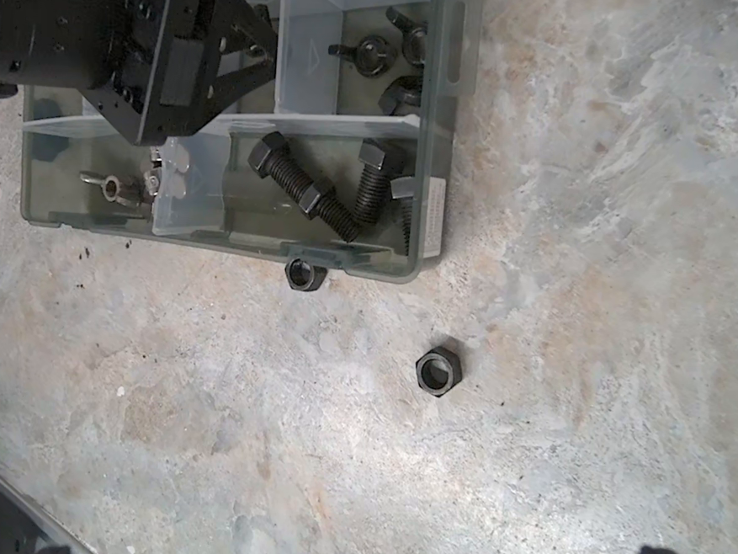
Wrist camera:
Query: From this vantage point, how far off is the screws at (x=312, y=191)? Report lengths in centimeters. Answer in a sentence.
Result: The screws at (x=312, y=191) has a depth from the camera of 30.4 cm.
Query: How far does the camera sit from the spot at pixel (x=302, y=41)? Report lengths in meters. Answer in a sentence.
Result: From where the picture was taken, the spot at pixel (x=302, y=41) is about 0.280 m away.
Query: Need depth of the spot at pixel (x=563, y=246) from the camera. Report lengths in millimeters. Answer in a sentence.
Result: The depth of the spot at pixel (x=563, y=246) is 268 mm.
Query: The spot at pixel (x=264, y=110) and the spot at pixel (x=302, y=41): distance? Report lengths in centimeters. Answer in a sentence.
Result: The straight-line distance between the spot at pixel (x=264, y=110) and the spot at pixel (x=302, y=41) is 7.1 cm.
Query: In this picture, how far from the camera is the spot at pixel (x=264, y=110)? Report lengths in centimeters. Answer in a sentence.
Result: The camera is separated from the spot at pixel (x=264, y=110) by 34.2 cm.
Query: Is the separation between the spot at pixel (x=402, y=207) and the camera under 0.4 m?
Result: yes
